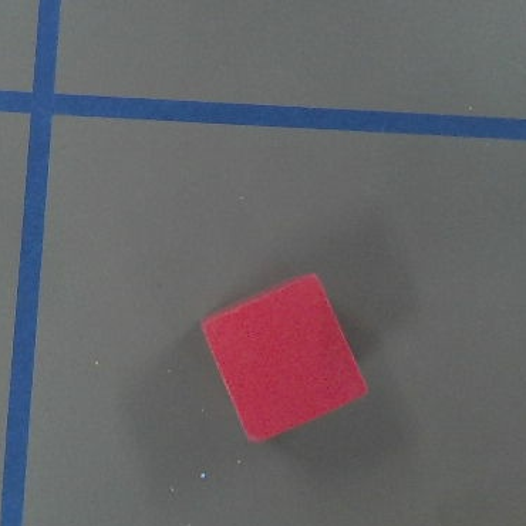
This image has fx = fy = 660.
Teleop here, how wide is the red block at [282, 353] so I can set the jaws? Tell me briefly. The red block at [282, 353] has a width of 1.9in.
